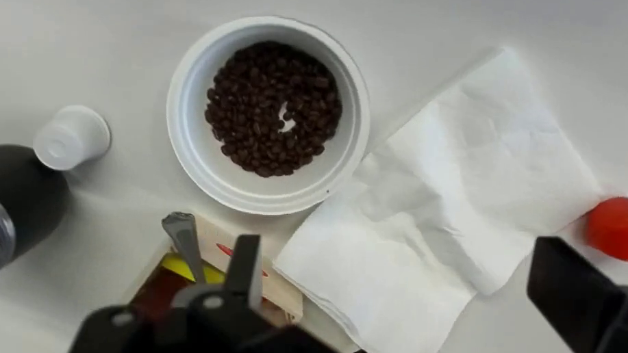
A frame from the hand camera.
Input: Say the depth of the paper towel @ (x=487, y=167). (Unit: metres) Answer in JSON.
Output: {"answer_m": 0.453}
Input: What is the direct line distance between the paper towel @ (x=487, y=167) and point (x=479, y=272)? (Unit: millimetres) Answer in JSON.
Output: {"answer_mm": 100}
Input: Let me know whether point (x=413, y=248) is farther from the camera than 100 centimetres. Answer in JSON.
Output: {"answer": false}
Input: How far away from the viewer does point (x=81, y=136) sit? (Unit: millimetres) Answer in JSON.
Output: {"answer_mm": 402}
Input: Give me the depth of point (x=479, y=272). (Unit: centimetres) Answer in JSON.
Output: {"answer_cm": 47.2}
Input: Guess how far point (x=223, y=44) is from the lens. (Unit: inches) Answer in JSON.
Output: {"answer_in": 14.9}
